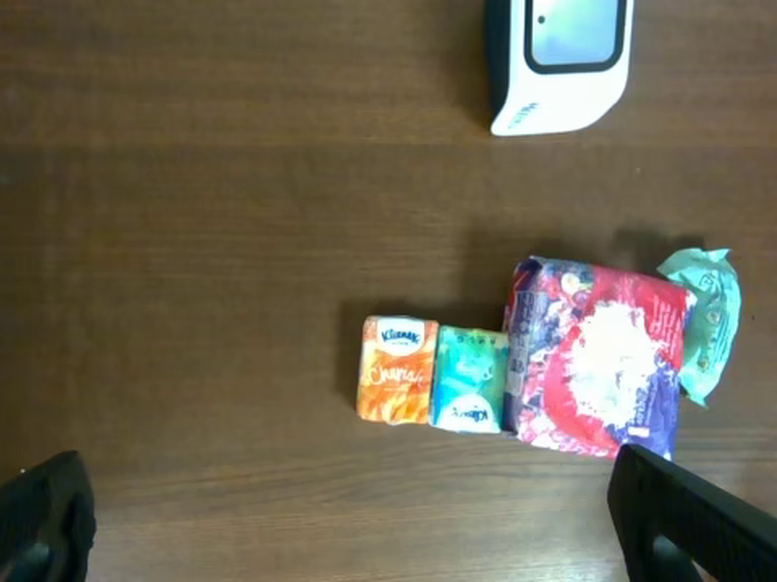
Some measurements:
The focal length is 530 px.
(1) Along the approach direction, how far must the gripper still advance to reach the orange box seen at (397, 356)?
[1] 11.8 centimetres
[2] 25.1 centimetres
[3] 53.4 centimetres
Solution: 2
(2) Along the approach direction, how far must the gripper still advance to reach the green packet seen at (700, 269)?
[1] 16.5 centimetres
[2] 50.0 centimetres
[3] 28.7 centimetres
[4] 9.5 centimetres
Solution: 3
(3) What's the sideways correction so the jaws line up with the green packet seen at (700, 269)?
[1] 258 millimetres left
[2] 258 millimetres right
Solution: 2
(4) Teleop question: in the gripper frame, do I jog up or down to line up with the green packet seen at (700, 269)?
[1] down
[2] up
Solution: 1
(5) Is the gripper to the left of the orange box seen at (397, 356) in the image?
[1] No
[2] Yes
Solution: 2
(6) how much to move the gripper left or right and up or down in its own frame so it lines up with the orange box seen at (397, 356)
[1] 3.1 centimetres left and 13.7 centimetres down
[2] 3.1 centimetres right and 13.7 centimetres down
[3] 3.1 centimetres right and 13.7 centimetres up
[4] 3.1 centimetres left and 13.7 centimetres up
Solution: 2
